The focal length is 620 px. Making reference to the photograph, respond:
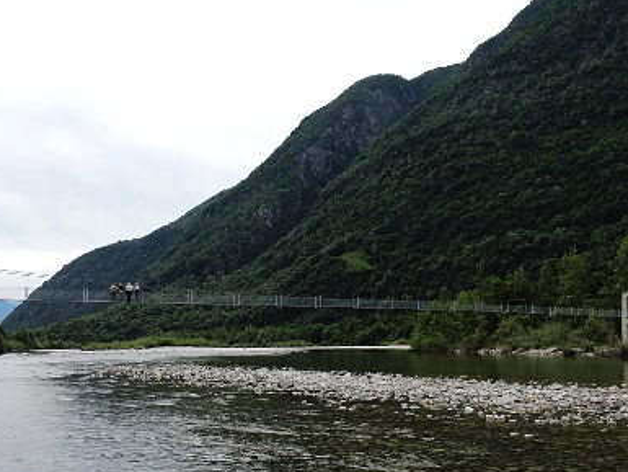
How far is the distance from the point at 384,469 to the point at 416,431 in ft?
14.5

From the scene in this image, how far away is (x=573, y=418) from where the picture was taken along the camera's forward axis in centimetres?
1705

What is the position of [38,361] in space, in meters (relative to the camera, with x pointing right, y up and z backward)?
(-31.06, -14.16, -67.81)

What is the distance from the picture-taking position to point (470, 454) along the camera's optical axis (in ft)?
40.9

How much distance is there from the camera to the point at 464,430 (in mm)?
15575

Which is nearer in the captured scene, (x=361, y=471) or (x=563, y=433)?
(x=361, y=471)

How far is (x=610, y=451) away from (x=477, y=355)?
61.0m

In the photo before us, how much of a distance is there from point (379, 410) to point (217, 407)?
6230 mm

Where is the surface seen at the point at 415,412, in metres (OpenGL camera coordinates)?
(3.19, -5.59, -19.26)

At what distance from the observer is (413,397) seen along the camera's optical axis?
76.9 ft

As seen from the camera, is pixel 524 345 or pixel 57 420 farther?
pixel 524 345

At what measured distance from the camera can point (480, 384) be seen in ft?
90.8

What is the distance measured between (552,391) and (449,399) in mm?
4938

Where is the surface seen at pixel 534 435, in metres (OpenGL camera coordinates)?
(5.26, -4.77, -14.60)

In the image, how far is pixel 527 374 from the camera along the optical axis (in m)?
34.6

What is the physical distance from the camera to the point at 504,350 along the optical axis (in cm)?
7419

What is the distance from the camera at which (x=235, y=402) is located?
24.1 m

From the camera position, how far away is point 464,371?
39253 mm

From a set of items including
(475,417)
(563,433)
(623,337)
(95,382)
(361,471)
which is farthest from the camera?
(623,337)

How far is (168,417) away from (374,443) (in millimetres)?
8574

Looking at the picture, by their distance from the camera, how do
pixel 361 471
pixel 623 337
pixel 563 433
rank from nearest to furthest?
pixel 361 471, pixel 563 433, pixel 623 337

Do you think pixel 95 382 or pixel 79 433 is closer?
pixel 79 433

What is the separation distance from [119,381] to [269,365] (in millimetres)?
18997
